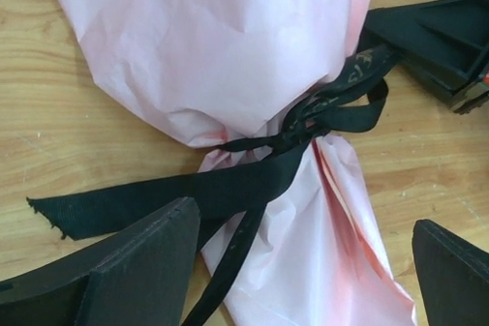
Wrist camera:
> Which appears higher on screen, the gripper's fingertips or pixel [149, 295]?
the gripper's fingertips
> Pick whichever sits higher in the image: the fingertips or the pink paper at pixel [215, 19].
the pink paper at pixel [215, 19]
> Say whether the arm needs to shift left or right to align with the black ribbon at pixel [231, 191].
left
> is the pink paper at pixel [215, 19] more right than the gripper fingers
no
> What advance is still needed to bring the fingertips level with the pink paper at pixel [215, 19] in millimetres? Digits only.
80
